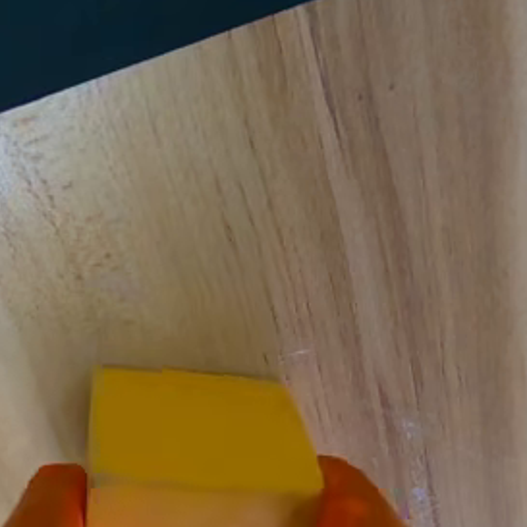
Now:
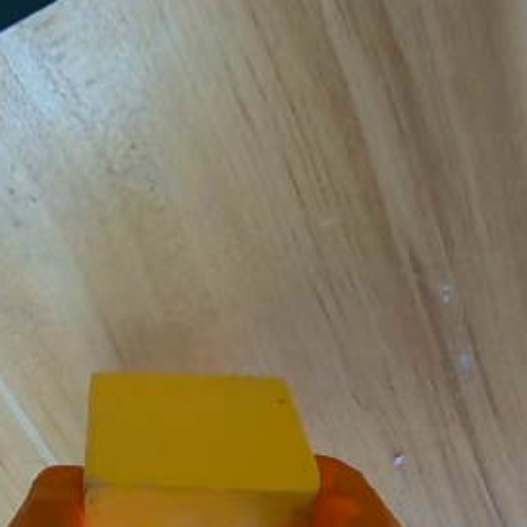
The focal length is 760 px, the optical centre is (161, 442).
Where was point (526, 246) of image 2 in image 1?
[491, 393]
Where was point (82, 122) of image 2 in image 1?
[54, 225]
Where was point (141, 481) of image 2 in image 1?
moved
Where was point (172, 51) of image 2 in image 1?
[161, 165]
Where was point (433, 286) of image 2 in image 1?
[397, 422]
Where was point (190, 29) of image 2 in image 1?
[183, 147]
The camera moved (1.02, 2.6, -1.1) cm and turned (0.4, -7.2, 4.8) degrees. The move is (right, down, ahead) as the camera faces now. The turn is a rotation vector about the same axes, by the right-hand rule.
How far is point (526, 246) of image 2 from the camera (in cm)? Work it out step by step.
Match in image 1: (491, 393)
Lens distortion: small
Corrected for the turn = (491, 393) rotated by (-0.4, 7.2, -4.8) degrees = (606, 362)
Shift in y = 362 - 246 = 116 px
Pixels from centre = 362 - 442 = -80 px
Depth = (focal length * move down - pixels from centre * move ahead) / shift = (760 * 2.6 - (-80) * (-1.1)) / 116 = (1976 - 88) / 116 = 1888 / 116 = 16.3 cm
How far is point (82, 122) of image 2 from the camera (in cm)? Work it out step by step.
Match in image 1: (54, 225)
Lens distortion: small
Corrected for the turn = (54, 225) rotated by (-0.4, 7.2, -4.8) degrees = (133, 239)
Shift in y = 239 - 122 = 117 px
Pixels from centre = 239 - 442 = -203 px
Depth = (focal length * move down - pixels from centre * move ahead) / shift = (760 * 2.6 - (-203) * (-1.1)) / 117 = (1976 - 223.3) / 117 = 1752.7 / 117 = 15.0 cm
